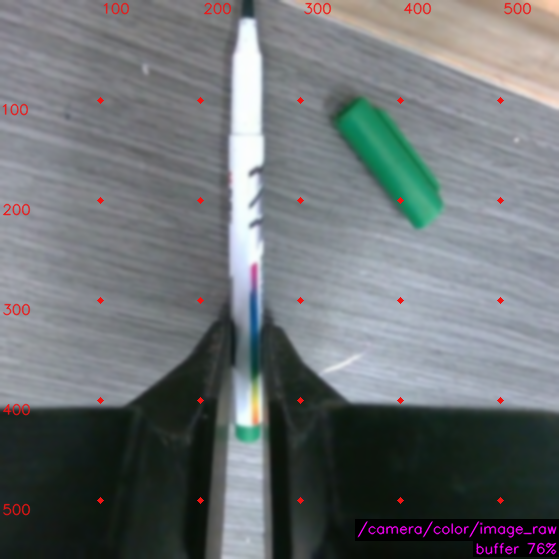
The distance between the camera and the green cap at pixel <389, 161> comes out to 0.13 meters.
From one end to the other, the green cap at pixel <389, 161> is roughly 0.04 meters.
